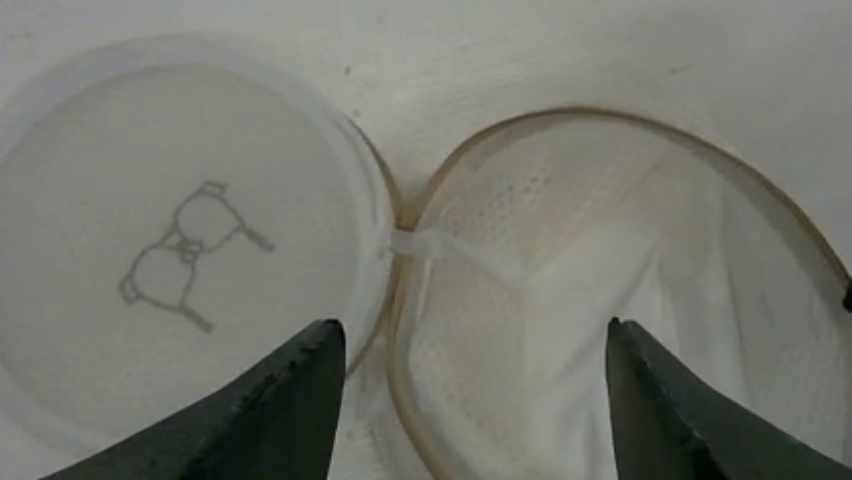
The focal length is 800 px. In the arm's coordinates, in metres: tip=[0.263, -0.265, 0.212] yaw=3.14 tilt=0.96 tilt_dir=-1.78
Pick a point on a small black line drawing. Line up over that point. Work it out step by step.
Small black line drawing: at (206, 222)
Going straight down, the gripper lands at: (376, 296)
Error right in the image ~ -0.068 m
Error up in the image ~ 0.030 m
Image right, in the arm's axes = (cos(yaw), sin(yaw)) = (cos(3.14), sin(3.14)) = (-1.000, 0.002)
Image up, in the arm's axes = (-sin(yaw), cos(yaw)) = (-0.002, -1.000)
Move = error right * image right + error up * image up = -0.068 * (-1.000, 0.002) + 0.030 * (-0.002, -1.000) = (0.068, -0.030) m
Target = tip + move = (0.263, -0.265) + (0.068, -0.030) = (0.331, -0.295) m
Length of the move = sqrt(0.068**2 + (-0.030)**2) = 0.074 m
Lined up before moving (within 0.02 m)? 0.074 >= 0.02, so no
